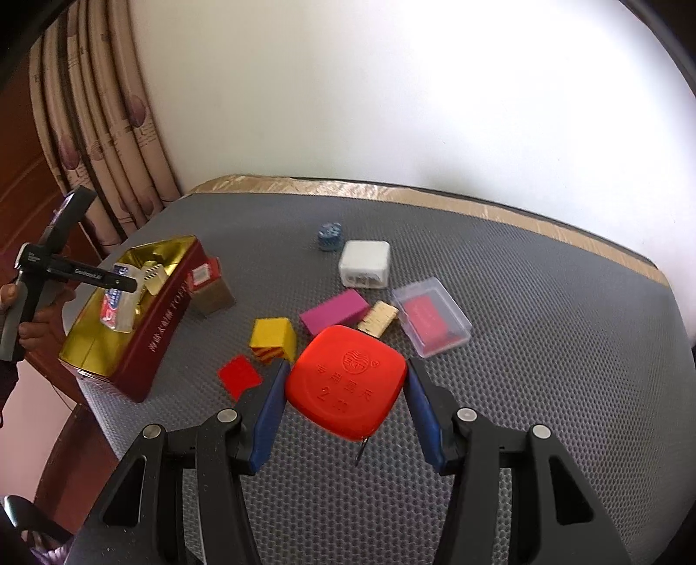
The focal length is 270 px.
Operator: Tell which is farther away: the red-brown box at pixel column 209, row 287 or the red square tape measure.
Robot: red-brown box
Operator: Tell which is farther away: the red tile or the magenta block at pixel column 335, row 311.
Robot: magenta block
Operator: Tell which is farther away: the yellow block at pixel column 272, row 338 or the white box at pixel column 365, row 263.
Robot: white box
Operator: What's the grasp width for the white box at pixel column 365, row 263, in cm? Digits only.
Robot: 5.3
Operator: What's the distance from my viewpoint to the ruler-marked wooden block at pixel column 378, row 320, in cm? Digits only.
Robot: 22.9
